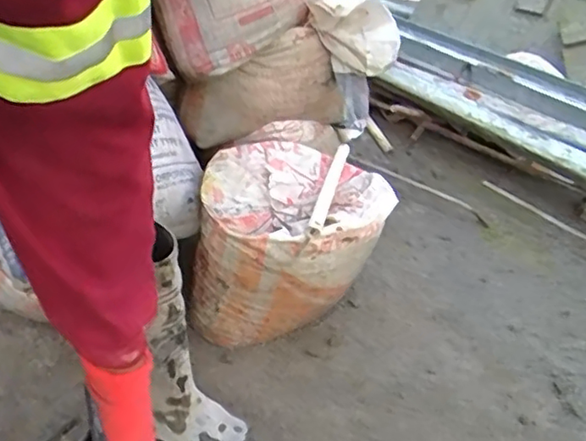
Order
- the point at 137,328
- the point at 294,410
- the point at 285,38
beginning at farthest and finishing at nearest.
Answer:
the point at 285,38 → the point at 294,410 → the point at 137,328

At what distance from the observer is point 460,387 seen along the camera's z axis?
0.947m

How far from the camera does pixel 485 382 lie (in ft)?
3.136

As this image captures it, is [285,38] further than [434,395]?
Yes

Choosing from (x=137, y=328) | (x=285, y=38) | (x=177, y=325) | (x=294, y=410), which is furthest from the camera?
(x=285, y=38)

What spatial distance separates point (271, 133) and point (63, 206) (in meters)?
0.768

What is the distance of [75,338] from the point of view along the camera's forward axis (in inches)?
17.60

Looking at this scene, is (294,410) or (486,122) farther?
(486,122)

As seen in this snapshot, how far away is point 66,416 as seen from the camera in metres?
0.866

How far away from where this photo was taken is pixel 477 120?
136.5 cm

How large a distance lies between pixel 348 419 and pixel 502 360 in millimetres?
294

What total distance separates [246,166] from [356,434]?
1.491ft

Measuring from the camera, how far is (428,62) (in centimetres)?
162.4

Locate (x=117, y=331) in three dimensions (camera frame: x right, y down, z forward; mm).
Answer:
(-127, 80, 424)

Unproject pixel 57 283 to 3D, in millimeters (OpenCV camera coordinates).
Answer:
(-156, 42, 388)

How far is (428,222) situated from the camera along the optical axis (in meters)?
1.289

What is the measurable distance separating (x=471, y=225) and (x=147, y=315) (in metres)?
0.953

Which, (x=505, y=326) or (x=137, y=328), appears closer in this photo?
(x=137, y=328)

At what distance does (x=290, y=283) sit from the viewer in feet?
2.852

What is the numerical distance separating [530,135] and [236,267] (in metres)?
0.776

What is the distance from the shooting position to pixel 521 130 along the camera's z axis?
4.244ft

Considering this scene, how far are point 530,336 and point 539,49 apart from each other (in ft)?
3.435

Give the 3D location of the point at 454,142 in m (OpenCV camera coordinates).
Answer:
(0.417, -0.200, 1.517)
